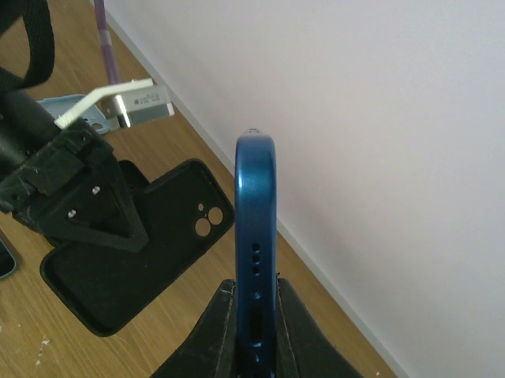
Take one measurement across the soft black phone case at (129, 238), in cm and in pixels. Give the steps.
Real size ~ 14.9 cm
Edges: (63, 301), (206, 167)
Size in pixels = sqrt((206 - 63)**2 + (301 - 167)**2) = 196 px
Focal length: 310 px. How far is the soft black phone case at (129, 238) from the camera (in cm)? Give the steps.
Distance = focal length * real size / size in pixels = 310 * 14.9 / 196 = 23.6 cm
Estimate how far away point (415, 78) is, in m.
0.362
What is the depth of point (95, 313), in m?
0.223
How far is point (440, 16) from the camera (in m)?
0.325
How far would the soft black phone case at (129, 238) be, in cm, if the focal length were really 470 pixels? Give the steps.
Distance = focal length * real size / size in pixels = 470 * 14.9 / 196 = 35.7 cm
